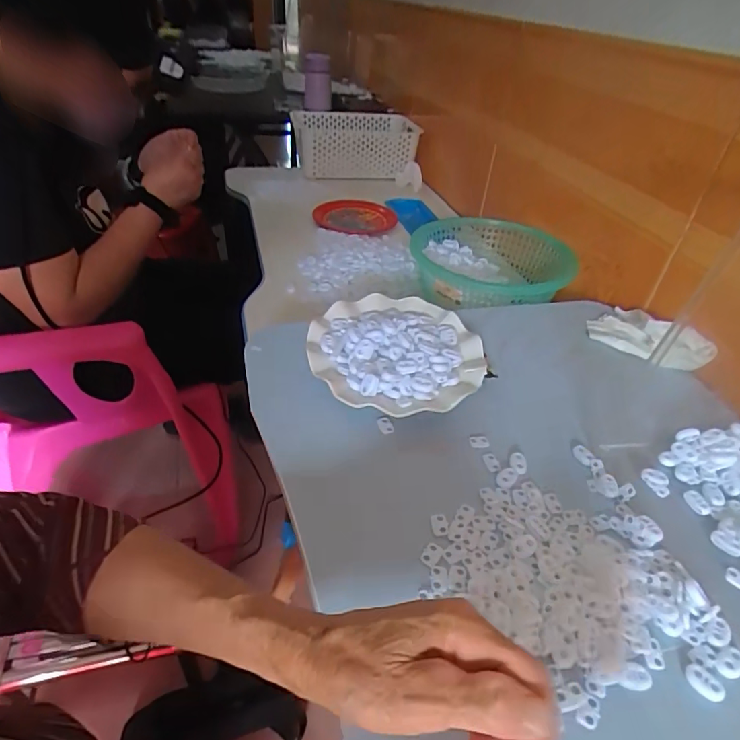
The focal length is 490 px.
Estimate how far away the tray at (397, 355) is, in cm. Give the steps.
Endpoints: (307, 359), (487, 360)
Real span ~ 18.8 cm
Apparent span = sqrt((487 - 307)**2 + (360 - 359)**2) = 180 px
Distance from the camera = focal length * real span / apparent span = 490 * 18.8 / 180 = 51.2 cm
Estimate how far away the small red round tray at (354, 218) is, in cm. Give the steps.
Endpoints: (312, 214), (397, 220)
Real span ~ 17.6 cm
Apparent span = sqrt((397 - 312)**2 + (220 - 214)**2) = 85 px
Distance from the camera = focal length * real span / apparent span = 490 * 17.6 / 85 = 101.5 cm
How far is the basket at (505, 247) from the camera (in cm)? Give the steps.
Endpoints: (414, 259), (578, 260)
Real span ~ 24.7 cm
Apparent span = sqrt((578 - 414)**2 + (260 - 259)**2) = 164 px
Distance from the camera = focal length * real span / apparent span = 490 * 24.7 / 164 = 73.8 cm
